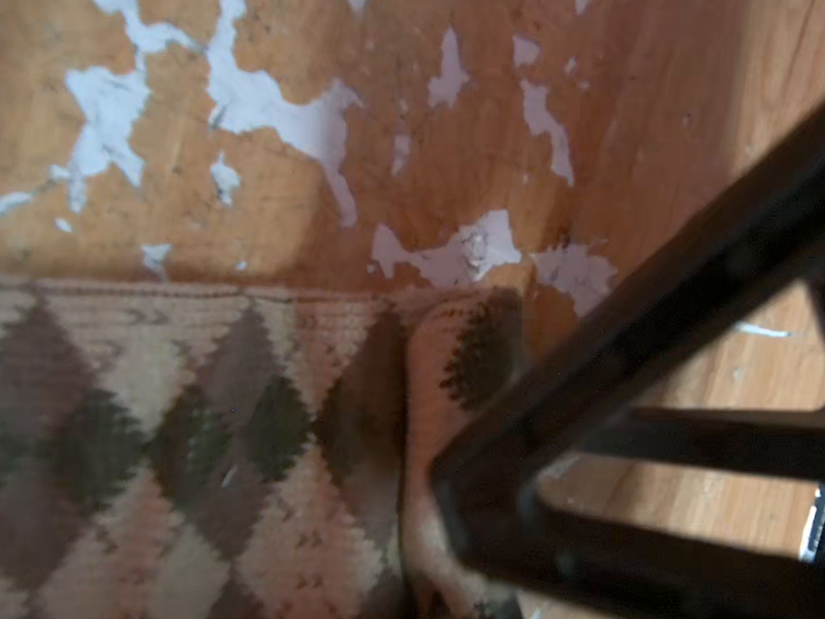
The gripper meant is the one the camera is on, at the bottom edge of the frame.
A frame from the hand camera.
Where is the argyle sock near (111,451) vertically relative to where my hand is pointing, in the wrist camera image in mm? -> Up: 44 millimetres.
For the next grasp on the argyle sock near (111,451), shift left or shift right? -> Left.
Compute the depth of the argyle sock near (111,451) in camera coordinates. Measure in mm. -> 69 millimetres.
